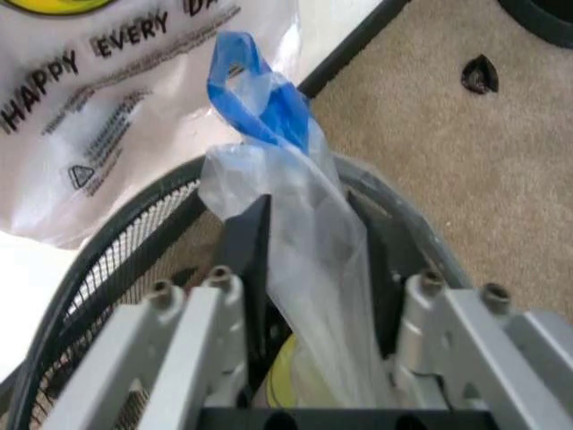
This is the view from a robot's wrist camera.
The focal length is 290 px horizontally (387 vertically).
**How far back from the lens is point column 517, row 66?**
approximately 53 cm

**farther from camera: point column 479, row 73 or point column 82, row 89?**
point column 479, row 73

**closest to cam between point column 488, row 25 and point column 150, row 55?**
point column 150, row 55

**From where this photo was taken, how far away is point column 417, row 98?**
approximately 54 cm

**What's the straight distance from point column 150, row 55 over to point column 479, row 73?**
approximately 56 cm

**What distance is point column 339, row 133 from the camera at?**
approximately 54 cm

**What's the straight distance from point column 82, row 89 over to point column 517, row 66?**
approximately 68 cm

